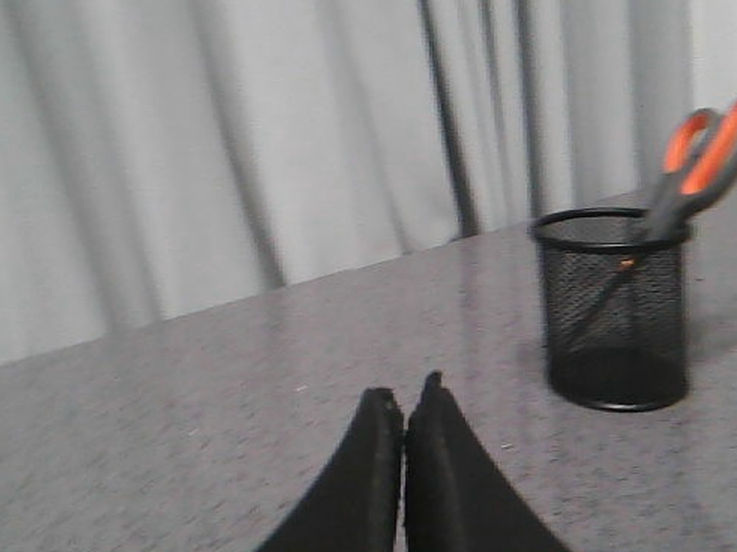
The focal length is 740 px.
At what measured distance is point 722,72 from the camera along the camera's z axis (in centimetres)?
95.4

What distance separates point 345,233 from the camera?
2.239 feet

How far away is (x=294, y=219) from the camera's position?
2.173 feet

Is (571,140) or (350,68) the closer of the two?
(350,68)

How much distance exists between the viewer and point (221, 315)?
0.607m

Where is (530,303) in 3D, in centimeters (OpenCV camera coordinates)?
(12.6, 2.2, 57.3)

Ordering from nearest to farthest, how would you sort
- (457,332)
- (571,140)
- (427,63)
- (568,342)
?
1. (568,342)
2. (457,332)
3. (427,63)
4. (571,140)

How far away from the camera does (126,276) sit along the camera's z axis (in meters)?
0.606

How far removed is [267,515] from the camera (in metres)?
0.353

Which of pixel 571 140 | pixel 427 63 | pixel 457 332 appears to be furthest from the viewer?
pixel 571 140

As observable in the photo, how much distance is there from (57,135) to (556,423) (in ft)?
1.342

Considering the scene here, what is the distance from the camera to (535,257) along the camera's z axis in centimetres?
67.5

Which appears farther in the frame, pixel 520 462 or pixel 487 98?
pixel 487 98

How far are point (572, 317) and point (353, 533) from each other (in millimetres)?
349

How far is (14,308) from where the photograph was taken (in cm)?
54.2

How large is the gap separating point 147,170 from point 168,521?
0.298 m

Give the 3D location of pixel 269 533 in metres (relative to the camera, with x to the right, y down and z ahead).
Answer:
(-0.044, 0.114, 0.341)

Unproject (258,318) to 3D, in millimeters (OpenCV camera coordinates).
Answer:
(-86, 33, 592)

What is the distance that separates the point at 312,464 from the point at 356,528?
32.2 cm

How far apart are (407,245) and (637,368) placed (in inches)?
15.89

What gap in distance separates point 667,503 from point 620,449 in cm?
4.5

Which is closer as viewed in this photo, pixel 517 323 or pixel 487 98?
pixel 517 323

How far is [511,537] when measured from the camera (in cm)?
7.5
